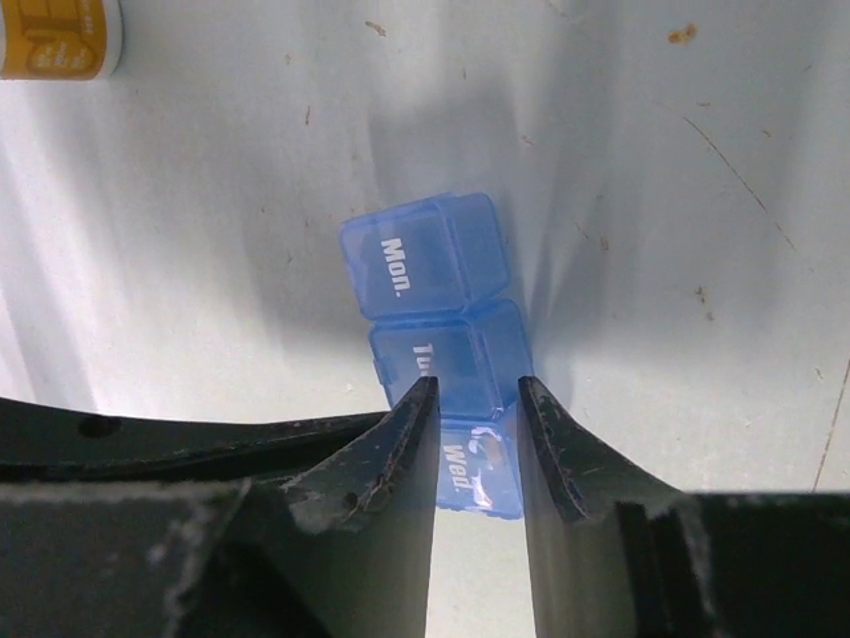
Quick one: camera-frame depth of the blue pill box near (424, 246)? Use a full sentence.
The camera is separated from the blue pill box near (424, 246) by 14.1 cm.
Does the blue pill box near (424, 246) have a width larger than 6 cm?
no
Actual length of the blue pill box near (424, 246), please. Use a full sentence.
The real-world length of the blue pill box near (424, 246) comes to approximately 4.3 cm.
